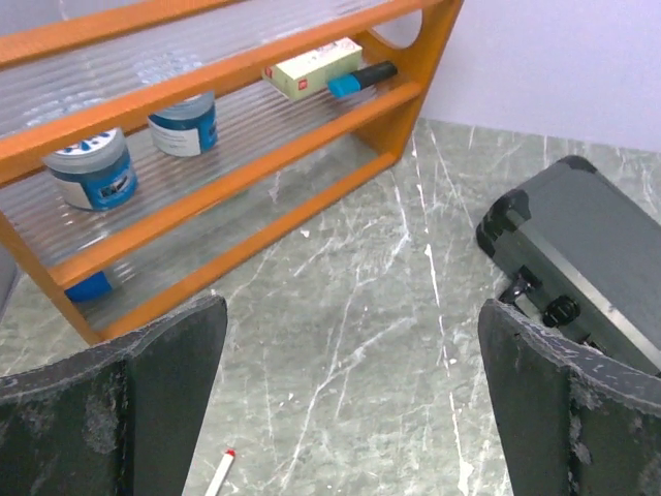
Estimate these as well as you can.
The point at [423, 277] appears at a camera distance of 61 cm.
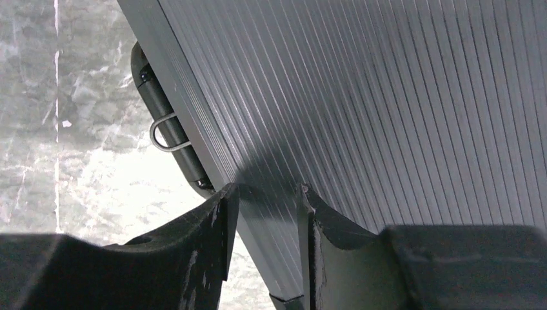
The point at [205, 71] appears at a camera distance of 14 cm.
